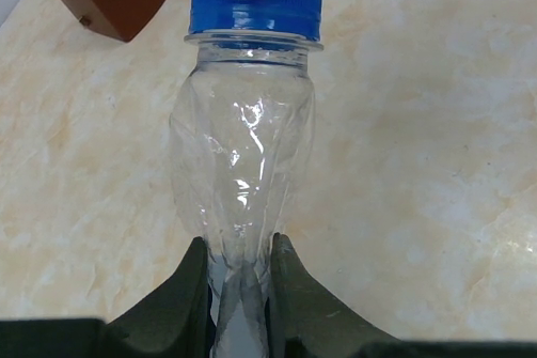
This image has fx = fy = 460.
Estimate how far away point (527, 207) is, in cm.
24.1
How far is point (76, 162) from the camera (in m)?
0.421
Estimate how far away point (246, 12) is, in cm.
9.6
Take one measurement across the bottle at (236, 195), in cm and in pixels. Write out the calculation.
True size ≈ 3.0 cm
Endpoints: (174, 189), (288, 201)
Apparent size = √((288 - 174)² + (201 - 189)²) = 115 px
